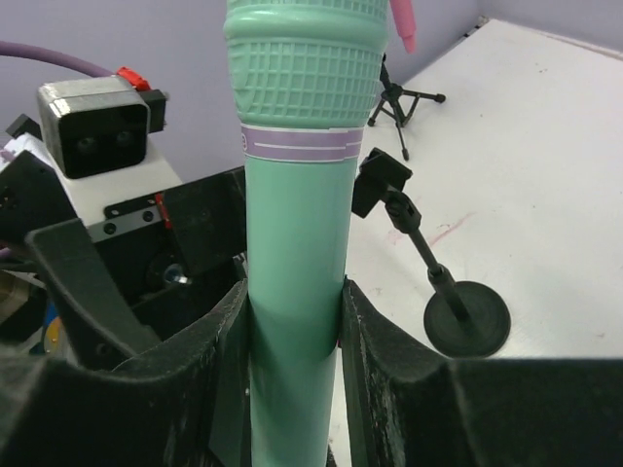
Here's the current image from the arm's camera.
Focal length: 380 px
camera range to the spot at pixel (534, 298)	489 mm
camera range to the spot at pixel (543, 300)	482 mm
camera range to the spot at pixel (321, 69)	89 mm
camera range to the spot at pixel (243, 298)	119 mm
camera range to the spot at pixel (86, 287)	157 mm
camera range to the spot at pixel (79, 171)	186 mm
